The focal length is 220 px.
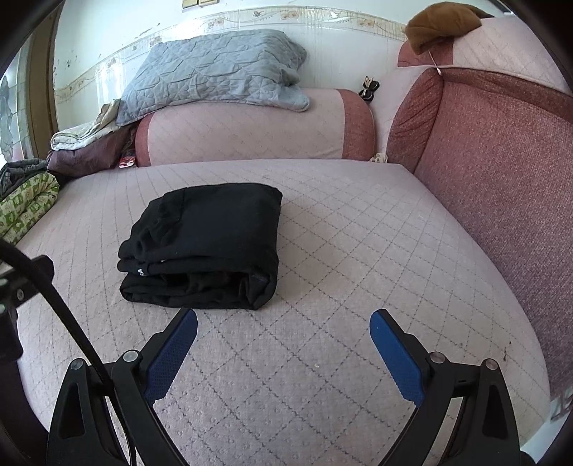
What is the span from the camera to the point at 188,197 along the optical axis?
279 mm

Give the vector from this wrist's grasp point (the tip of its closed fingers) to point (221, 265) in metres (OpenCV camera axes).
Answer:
(-0.052, -0.021, 0.049)

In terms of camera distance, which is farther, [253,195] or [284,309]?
[253,195]

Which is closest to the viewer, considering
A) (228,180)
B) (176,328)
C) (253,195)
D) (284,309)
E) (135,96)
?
(176,328)

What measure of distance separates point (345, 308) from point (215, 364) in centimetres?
13.0

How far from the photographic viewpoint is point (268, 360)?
16.3 centimetres

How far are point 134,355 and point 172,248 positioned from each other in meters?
0.134

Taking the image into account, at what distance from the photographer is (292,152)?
0.594 metres

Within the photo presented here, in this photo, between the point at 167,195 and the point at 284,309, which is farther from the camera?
the point at 167,195

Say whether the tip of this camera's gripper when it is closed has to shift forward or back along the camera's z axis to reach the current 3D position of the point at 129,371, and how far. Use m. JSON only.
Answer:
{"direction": "back", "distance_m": 0.074}

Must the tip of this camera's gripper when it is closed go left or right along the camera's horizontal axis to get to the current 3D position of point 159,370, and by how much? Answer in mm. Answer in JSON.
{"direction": "left", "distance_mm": 48}

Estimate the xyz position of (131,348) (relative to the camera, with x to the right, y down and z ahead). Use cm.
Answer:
(-14.8, 9.8, 16.0)

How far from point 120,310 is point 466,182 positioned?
2.219ft

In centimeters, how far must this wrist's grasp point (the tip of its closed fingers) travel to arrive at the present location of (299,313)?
7.7

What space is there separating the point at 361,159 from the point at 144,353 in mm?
675

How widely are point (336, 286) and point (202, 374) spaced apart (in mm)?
157

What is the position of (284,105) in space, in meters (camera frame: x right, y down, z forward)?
(0.004, -0.388, 0.512)

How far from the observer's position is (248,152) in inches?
23.62

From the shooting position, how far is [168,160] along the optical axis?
2.023 feet

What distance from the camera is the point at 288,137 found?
569 millimetres

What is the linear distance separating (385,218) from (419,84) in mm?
486

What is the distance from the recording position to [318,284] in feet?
0.750

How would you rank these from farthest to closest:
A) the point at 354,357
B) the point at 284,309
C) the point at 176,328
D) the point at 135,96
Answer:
the point at 135,96 > the point at 284,309 > the point at 354,357 > the point at 176,328

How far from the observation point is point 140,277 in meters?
0.201

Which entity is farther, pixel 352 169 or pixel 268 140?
pixel 268 140

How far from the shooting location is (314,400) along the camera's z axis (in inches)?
5.25

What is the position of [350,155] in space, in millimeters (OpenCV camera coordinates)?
(197, -270, 588)
